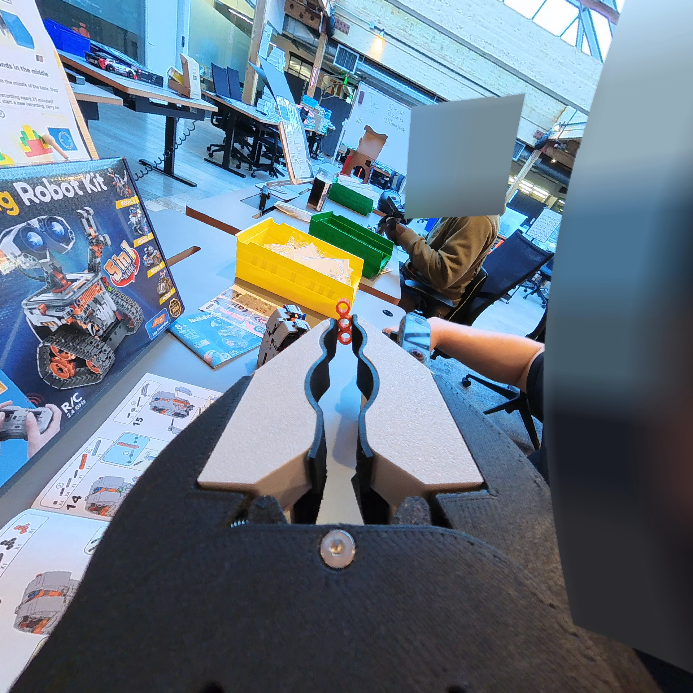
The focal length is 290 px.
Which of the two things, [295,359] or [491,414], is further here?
[491,414]

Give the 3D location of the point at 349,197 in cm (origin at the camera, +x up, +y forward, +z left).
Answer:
(89.4, 174.1, -2.1)

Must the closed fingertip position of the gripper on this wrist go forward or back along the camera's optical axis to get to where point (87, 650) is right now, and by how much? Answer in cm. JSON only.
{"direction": "back", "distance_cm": 11.3}

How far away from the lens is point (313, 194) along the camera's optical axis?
4.768 feet

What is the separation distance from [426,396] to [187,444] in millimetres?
66

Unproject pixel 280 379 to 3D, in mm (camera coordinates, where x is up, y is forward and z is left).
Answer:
(-11, 94, 21)

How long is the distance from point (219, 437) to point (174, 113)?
10.500 ft

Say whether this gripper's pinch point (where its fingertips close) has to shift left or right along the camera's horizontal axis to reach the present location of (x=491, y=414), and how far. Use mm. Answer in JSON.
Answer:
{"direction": "right", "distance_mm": 977}

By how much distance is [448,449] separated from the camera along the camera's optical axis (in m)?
0.07

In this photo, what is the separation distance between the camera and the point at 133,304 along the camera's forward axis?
0.39 meters

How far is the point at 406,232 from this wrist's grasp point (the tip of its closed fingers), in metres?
1.23

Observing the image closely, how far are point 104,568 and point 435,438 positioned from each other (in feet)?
0.23

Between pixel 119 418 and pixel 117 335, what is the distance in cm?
10.2

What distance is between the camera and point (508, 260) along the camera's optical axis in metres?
1.38

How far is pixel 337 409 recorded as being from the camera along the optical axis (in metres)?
0.50

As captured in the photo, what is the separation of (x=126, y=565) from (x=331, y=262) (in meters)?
0.73

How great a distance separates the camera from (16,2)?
305 millimetres

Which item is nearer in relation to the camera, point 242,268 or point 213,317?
point 213,317

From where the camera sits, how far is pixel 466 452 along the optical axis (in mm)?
71

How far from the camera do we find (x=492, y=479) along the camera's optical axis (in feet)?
0.21

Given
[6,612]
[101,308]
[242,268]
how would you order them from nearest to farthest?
1. [6,612]
2. [101,308]
3. [242,268]

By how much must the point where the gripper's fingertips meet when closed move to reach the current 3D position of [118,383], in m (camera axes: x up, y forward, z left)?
(-0.063, 0.229, 0.299)

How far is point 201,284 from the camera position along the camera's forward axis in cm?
61.7

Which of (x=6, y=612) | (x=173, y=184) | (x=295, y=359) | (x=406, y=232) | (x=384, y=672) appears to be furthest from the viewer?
(x=173, y=184)

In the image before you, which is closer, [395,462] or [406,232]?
[395,462]

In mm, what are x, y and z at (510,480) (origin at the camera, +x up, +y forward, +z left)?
(-30, 64, -36)

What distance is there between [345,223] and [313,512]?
3.448ft
